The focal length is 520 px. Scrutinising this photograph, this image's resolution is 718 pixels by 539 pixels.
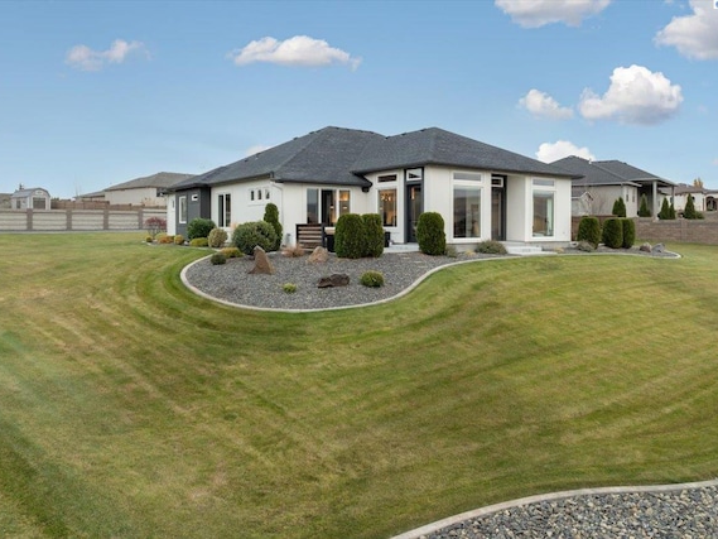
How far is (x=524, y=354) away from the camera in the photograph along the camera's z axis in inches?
433

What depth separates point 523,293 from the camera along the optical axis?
48.9 feet

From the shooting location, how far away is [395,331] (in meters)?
11.5

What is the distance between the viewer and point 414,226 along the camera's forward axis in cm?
2229

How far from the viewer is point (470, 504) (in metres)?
6.11

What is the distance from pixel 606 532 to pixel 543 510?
26.0 inches

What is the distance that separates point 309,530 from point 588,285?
539 inches

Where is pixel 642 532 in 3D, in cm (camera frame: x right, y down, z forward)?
(307, 284, 562)

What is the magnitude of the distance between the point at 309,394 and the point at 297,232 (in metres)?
12.6

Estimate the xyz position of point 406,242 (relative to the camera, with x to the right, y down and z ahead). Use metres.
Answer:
(2.08, -1.15, 22.49)

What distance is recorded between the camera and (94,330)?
12173mm

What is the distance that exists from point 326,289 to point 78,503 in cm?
861

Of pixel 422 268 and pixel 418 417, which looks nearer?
pixel 418 417

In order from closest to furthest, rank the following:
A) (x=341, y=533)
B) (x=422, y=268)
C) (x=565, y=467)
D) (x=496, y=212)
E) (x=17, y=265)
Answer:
(x=341, y=533) → (x=565, y=467) → (x=422, y=268) → (x=17, y=265) → (x=496, y=212)

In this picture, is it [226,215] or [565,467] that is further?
[226,215]

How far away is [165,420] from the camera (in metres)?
8.11

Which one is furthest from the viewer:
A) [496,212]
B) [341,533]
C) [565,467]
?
[496,212]

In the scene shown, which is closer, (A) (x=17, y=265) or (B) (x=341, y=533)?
(B) (x=341, y=533)

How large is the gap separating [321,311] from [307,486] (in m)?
6.17

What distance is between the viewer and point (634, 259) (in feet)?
71.9

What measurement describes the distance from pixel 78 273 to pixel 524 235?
18.7 meters

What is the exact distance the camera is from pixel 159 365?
33.1 feet

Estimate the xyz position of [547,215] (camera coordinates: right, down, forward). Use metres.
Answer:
(9.20, -2.66, 25.41)
